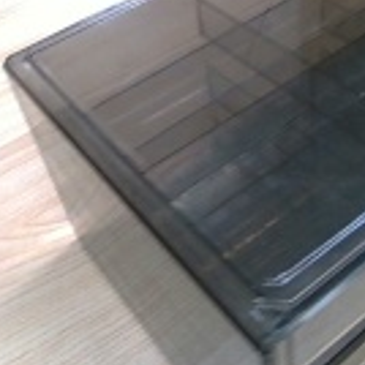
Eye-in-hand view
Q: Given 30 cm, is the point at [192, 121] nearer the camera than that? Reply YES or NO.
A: YES
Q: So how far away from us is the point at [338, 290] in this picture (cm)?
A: 12.8
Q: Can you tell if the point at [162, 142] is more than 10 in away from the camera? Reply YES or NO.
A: NO
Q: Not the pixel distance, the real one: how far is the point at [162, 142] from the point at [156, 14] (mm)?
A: 66
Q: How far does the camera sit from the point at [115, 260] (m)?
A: 0.202
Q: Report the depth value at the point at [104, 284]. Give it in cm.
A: 25.4
